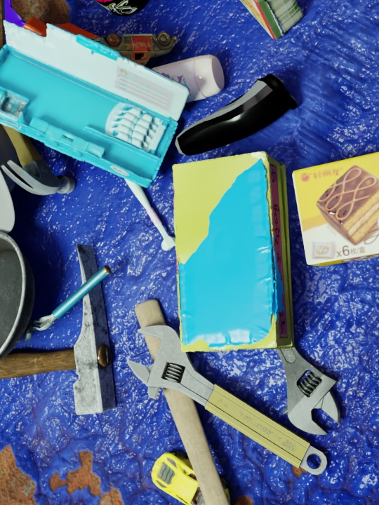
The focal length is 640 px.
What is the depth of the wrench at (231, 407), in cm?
76.0
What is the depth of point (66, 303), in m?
0.807
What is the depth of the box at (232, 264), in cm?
74.1
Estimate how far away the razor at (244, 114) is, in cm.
77.7
